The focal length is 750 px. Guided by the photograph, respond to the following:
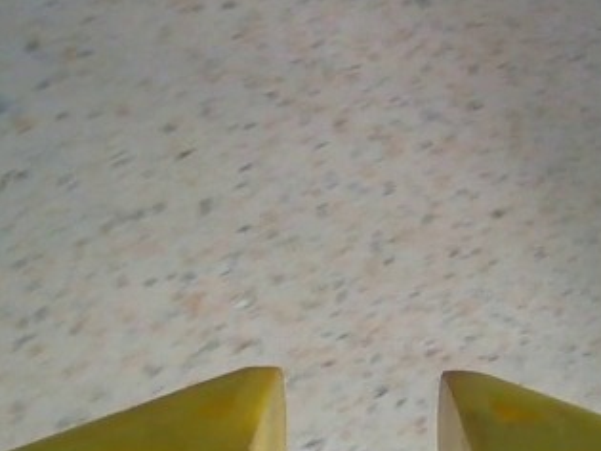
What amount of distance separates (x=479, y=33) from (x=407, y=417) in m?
0.125

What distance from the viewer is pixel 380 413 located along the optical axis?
22.3cm

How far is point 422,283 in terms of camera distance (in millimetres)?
230

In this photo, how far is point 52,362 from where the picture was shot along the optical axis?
0.176 meters

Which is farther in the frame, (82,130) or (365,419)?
(365,419)

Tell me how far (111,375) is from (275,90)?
3.27 inches

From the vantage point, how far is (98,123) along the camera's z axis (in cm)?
17.9

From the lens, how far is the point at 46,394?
0.576ft

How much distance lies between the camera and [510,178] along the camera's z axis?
0.249 meters

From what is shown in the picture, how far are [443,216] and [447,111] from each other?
0.110 ft

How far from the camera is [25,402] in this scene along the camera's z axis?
0.174 meters

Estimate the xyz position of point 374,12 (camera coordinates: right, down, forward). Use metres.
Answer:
(0.022, -0.064, 0.219)

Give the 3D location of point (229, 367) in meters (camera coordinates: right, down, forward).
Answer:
(-0.018, 0.036, 0.198)

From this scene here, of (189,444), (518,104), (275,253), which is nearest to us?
(189,444)

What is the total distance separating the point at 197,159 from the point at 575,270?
14.9 cm

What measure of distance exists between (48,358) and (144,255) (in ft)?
0.102

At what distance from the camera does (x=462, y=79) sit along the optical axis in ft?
0.777

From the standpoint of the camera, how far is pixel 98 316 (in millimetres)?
181

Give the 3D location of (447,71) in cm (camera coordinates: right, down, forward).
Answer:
(4.7, -4.9, 23.4)

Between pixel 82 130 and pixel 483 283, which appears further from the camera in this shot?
pixel 483 283

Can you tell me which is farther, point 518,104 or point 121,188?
point 518,104

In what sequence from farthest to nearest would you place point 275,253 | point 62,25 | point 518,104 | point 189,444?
point 518,104, point 275,253, point 62,25, point 189,444
